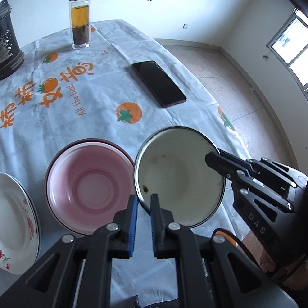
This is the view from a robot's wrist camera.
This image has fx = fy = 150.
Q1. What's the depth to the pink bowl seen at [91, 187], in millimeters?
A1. Approximately 204 mm.

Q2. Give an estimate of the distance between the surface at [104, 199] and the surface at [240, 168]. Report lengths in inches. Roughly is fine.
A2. About 7 in.

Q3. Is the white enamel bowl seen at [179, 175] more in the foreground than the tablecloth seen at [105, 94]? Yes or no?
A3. Yes.

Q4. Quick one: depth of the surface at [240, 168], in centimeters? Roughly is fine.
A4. 13 cm.

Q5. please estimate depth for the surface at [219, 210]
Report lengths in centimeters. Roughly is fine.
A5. The surface at [219, 210] sits about 26 cm away.

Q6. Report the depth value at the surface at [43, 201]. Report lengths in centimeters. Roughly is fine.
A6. Approximately 18 cm.

